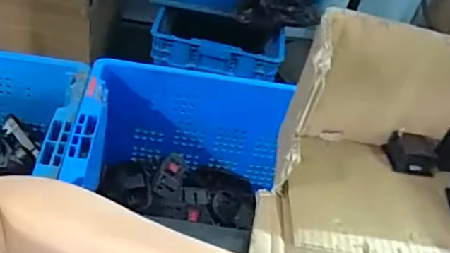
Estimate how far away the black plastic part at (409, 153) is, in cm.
52.1
